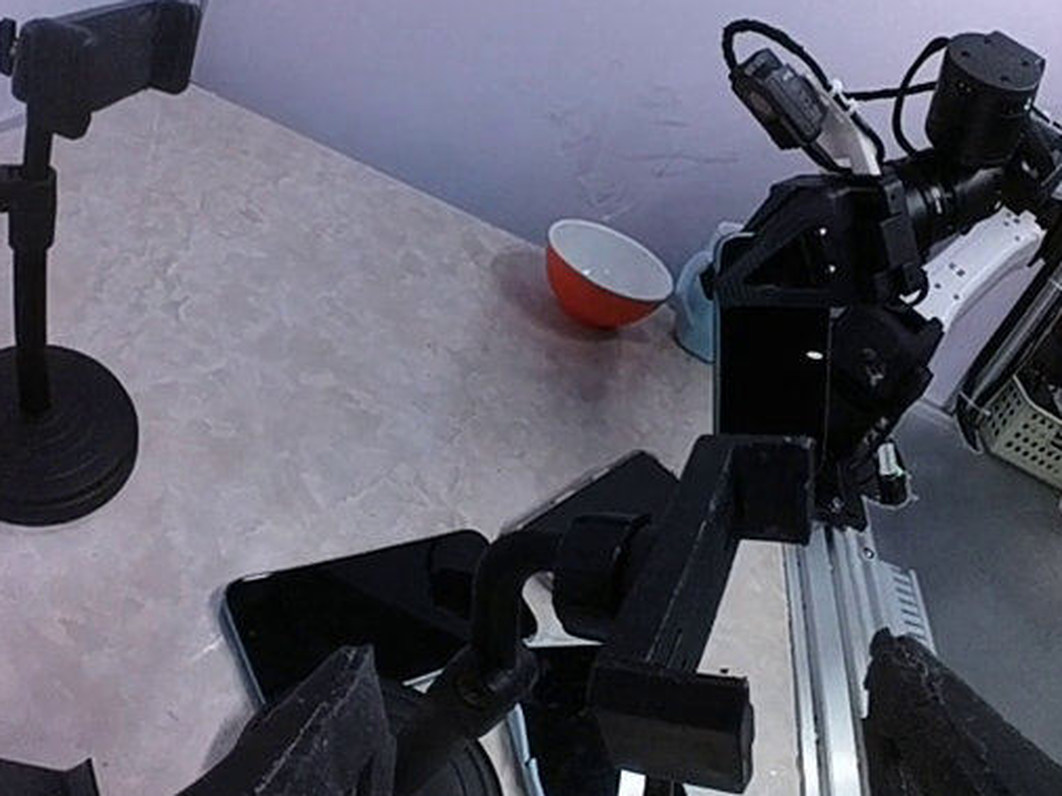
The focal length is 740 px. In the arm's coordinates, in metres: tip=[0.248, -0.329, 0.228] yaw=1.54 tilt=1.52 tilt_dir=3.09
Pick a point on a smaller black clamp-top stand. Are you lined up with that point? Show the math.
Smaller black clamp-top stand: at (38, 419)
Where the gripper would land, going straight down: (600, 712)
Offset right in the picture ~ -0.219 m
Offset up in the picture ~ 0.162 m
Picture right, in the arm's axes = (cos(yaw), sin(yaw)) = (cos(1.54), sin(1.54)) = (0.031, 1.000)
Picture up, in the arm's axes = (-sin(yaw), cos(yaw)) = (-1.000, 0.031)
Move = offset right * picture right + offset up * picture up = -0.219 * (0.031, 1.000) + 0.162 * (-1.000, 0.031) = (-0.169, -0.214) m
New position = tip + move = (0.248, -0.329) + (-0.169, -0.214) = (0.079, -0.543) m
Length of the move = sqrt((-0.169)**2 + (-0.214)**2) = 0.273 m
Lined up (within 0.02 m)? 0.273 >= 0.02, so no
